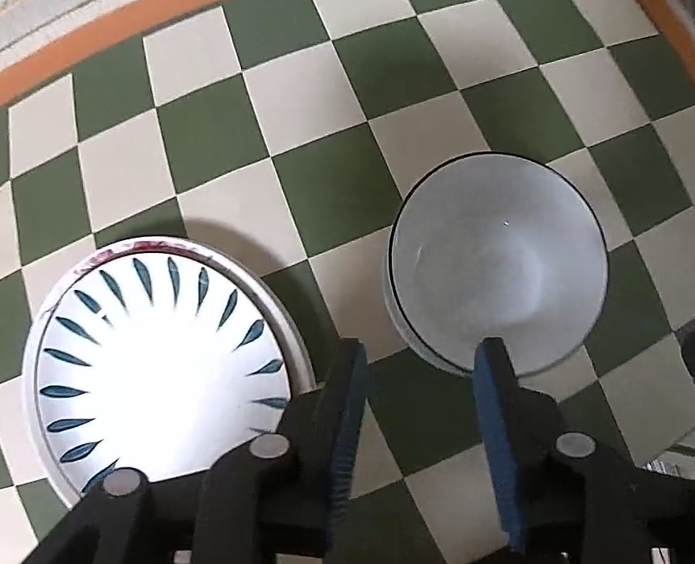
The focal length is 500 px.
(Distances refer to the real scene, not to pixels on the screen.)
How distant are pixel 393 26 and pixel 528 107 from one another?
13.6 centimetres

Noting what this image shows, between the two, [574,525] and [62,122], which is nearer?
[574,525]

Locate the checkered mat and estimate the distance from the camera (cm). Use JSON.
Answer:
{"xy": [333, 95], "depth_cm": 37.2}

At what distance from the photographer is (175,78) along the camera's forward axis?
0.380m

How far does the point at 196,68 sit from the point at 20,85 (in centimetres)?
20.4

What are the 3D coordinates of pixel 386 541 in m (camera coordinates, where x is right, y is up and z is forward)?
(0.022, -0.186, 0.317)

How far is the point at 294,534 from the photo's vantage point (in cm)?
7.2

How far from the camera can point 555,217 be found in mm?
271

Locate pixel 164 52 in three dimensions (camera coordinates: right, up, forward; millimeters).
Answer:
(-170, 196, 386)

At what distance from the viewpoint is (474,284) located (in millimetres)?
294

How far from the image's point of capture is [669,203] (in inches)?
13.69

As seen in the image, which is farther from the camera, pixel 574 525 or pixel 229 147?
pixel 229 147

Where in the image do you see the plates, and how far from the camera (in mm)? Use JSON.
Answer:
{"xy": [156, 369], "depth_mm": 337}

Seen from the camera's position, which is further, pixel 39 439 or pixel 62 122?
pixel 62 122

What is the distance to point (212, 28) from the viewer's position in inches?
15.27

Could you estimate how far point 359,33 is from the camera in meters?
0.381

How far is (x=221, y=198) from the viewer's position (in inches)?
14.21

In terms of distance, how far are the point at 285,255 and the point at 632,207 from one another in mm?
277

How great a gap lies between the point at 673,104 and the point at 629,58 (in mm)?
61
